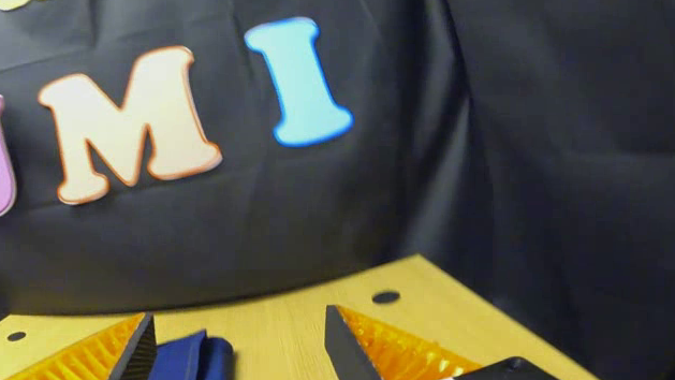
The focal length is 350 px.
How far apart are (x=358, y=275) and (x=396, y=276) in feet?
0.302

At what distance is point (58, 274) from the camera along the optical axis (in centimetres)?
61.5

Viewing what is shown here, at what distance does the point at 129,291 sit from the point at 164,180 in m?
0.328

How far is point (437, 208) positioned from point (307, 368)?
1.731 ft

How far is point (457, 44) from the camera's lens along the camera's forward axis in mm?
815

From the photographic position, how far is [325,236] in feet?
2.519

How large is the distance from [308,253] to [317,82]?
0.431m

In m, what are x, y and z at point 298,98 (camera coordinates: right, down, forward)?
(-0.077, -0.223, 0.716)

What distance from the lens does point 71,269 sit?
0.623m

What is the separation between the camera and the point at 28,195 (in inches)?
21.67

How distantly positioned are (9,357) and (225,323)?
0.538 meters

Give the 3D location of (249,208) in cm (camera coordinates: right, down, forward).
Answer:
(-18.5, 4.7, 71.5)

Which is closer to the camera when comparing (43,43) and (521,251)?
(43,43)

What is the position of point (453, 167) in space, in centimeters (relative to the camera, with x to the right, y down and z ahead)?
(29.8, -5.6, 84.2)

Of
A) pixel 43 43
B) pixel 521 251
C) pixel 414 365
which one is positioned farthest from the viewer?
pixel 521 251

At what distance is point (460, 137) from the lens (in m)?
0.844

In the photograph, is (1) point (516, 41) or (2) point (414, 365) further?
(1) point (516, 41)

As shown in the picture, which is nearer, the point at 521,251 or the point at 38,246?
the point at 38,246

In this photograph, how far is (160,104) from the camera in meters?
0.643

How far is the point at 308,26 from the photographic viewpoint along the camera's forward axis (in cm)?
71.8

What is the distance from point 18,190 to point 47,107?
23.9 cm

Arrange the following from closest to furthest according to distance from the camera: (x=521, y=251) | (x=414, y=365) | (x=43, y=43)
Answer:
(x=414, y=365) → (x=43, y=43) → (x=521, y=251)

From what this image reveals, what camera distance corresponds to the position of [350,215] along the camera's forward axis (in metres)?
0.774
